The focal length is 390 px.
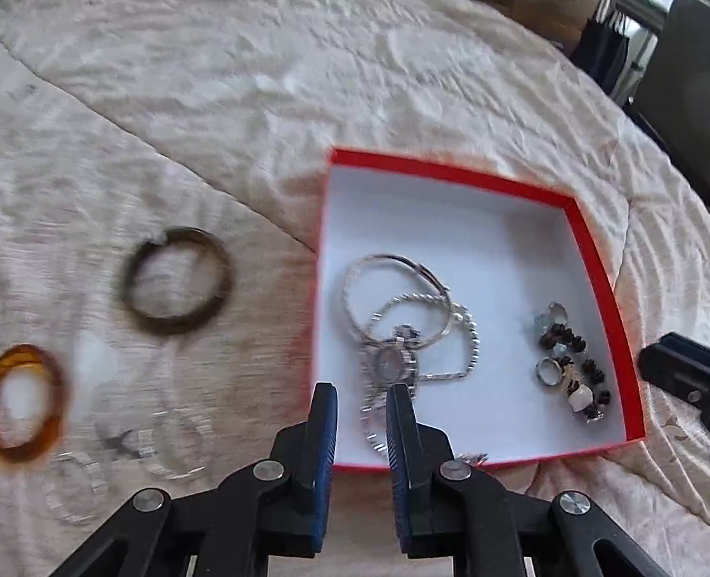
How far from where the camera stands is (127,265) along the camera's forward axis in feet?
0.74

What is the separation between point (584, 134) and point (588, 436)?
1.246 ft

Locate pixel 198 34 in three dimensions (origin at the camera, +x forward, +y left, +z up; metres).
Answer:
(0.446, 0.227, 0.368)

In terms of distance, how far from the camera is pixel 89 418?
0.560 ft

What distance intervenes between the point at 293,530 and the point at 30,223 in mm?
318

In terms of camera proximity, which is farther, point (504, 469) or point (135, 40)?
point (135, 40)

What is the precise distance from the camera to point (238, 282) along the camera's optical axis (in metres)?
0.23

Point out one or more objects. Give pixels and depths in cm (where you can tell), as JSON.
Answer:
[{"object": "amber bangle", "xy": [21, 403]}, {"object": "dark chair", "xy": [700, 85]}, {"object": "small watch", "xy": [391, 364], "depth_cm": 21.7}, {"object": "dark bangle", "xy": [177, 279]}]

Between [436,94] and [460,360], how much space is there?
33.0cm

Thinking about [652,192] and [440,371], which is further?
[652,192]

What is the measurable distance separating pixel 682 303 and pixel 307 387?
349 mm

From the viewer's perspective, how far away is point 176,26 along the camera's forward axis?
46.6 cm

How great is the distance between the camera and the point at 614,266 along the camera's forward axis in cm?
28.8

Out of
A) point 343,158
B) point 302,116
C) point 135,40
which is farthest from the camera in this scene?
point 135,40

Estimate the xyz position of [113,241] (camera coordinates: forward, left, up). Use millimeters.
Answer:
(235, 168, 33)

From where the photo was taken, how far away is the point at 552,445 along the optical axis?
0.21 m

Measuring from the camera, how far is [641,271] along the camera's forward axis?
0.29 meters

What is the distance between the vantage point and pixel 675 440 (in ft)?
0.68
